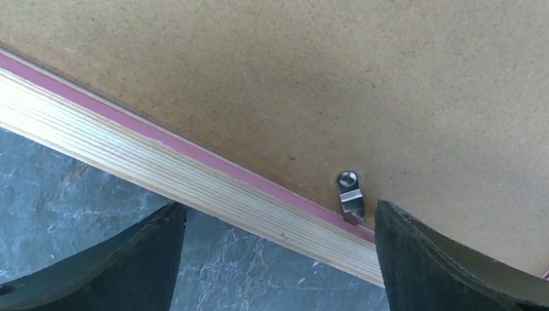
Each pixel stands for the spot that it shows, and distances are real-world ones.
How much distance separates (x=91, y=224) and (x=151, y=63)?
0.222 ft

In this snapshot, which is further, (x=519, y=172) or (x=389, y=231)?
(x=519, y=172)

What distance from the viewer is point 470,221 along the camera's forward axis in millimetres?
166

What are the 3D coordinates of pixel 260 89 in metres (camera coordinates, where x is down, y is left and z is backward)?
(-0.019, 0.004, -0.124)

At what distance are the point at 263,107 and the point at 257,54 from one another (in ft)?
0.053

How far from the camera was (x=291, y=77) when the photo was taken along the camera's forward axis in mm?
123

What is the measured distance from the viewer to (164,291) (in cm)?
12.4

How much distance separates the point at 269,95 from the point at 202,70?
21 mm

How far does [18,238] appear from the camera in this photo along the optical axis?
147 millimetres

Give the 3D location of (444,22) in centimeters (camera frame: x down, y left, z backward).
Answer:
(-3.9, -5.0, -12.3)

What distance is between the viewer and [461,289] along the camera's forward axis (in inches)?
3.01

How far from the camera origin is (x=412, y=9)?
0.119 meters

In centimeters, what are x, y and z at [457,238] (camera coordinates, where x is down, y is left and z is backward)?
(3.4, -7.5, -17.0)

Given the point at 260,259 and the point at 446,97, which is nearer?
the point at 446,97

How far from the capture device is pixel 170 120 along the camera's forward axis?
0.125m

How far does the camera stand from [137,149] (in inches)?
4.82

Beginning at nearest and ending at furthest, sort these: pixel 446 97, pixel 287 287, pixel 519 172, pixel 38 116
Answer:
pixel 38 116, pixel 446 97, pixel 519 172, pixel 287 287

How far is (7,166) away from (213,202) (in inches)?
2.62

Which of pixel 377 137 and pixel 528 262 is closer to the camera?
pixel 377 137

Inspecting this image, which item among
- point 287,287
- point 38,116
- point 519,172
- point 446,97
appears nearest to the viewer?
point 38,116

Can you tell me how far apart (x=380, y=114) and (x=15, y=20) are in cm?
10.5

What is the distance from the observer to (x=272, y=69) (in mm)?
121

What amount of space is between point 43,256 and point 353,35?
132 mm
